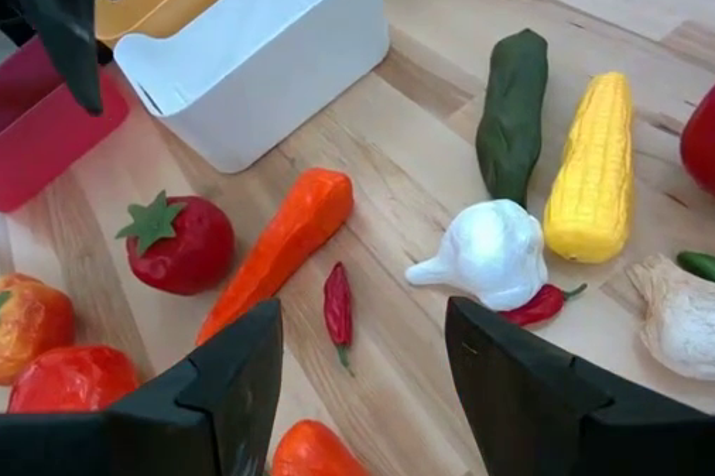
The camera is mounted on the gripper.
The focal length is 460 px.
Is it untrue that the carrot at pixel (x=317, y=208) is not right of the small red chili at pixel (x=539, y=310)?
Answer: no
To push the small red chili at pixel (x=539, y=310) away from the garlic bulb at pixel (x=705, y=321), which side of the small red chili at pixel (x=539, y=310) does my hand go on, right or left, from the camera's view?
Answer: right
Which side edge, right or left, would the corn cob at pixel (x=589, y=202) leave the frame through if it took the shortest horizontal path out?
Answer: right
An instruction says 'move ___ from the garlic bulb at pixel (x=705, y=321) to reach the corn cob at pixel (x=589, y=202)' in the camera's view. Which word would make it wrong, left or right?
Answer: right
